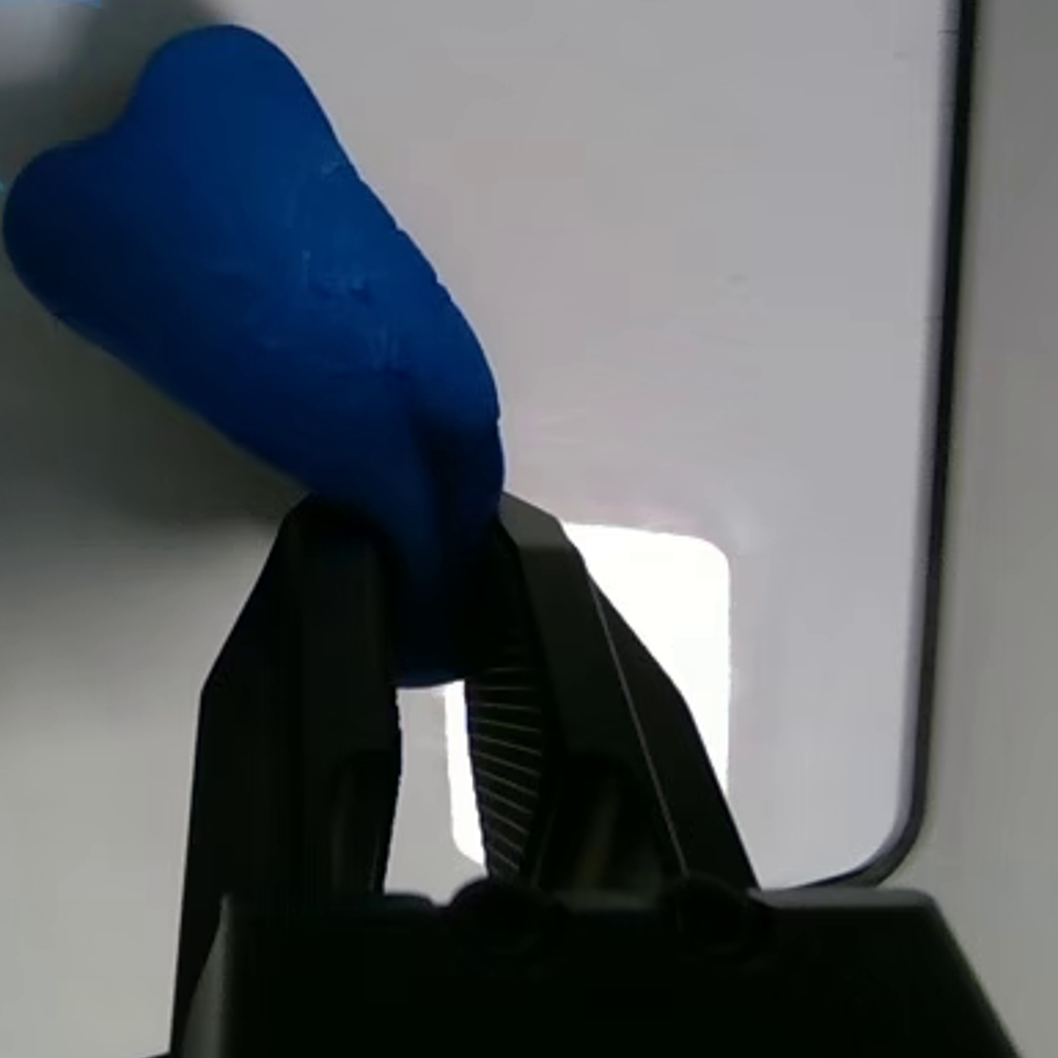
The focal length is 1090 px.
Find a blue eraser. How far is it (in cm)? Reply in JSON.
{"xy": [259, 325], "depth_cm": 11.5}
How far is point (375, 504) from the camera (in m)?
0.119
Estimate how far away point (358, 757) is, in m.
0.084
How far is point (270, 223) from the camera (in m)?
0.115
